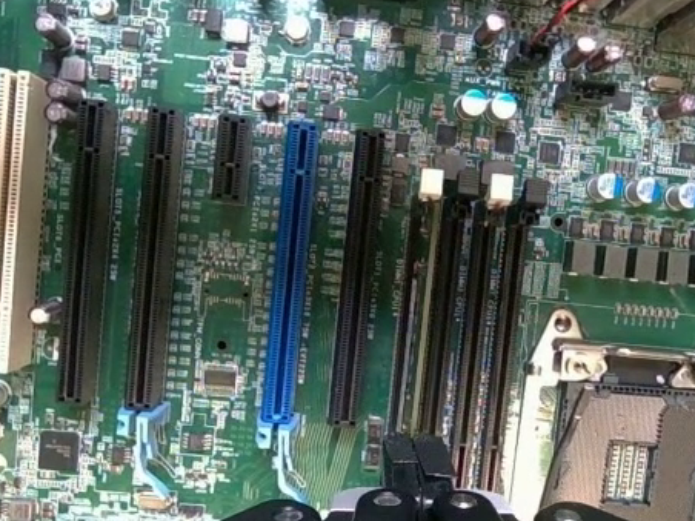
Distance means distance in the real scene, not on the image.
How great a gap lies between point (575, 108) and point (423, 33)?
54 millimetres

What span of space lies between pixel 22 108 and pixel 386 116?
0.105 meters

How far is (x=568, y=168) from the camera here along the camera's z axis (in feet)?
0.632

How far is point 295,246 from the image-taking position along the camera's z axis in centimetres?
18.2

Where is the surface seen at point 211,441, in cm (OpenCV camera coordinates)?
(-4.3, 5.7, 19.0)

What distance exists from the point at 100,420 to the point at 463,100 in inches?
5.88

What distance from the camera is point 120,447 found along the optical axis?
0.189 metres

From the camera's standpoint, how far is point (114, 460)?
0.189 metres

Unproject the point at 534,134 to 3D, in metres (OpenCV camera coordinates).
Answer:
(0.060, -0.040, 0.192)

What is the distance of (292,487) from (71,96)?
0.133 meters

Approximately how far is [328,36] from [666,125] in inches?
4.43

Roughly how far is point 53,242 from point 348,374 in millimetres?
99

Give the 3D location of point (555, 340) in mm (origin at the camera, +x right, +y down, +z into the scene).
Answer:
(67, 26, 192)

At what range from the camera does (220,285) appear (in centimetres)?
19.0

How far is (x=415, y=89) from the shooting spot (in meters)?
0.191

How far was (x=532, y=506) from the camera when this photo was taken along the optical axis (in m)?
0.193

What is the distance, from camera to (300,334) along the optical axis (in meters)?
0.191

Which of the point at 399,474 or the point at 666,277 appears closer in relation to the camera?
the point at 399,474

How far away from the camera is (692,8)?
17.0cm

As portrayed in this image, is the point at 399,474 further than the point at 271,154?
No

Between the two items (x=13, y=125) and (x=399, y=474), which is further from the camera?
(x=13, y=125)
